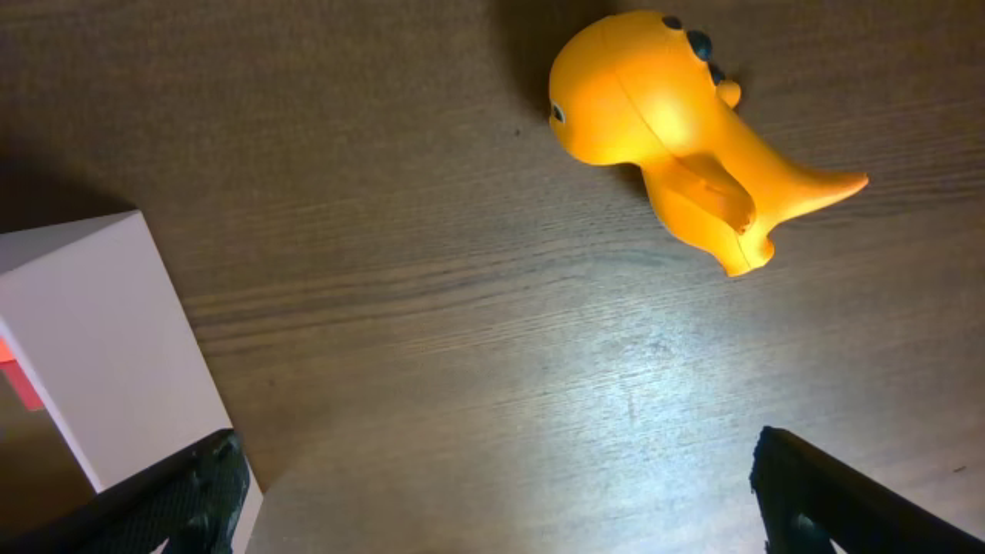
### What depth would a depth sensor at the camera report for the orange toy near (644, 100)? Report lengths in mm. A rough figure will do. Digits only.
199

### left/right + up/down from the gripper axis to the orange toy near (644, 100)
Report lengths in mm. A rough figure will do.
61 right; 52 up

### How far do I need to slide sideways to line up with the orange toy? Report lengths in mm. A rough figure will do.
61 right

